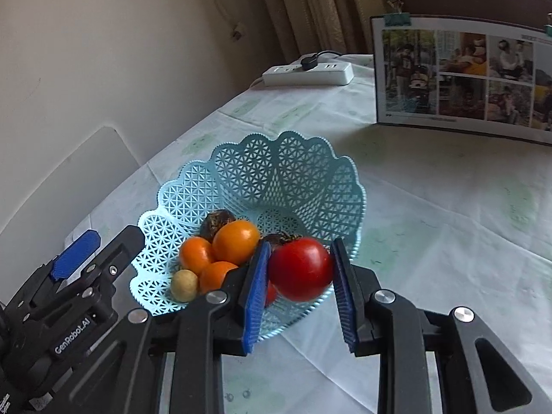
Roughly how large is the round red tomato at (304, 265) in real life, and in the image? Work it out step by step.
Real size ≈ 2.8 cm
Edge pixels: (278, 291), (324, 247)
Size in pixels = √((324 - 278)² + (291 - 247)²) = 64 px
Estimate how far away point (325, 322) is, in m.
0.176
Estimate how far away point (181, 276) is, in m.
0.188
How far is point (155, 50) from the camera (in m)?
0.599
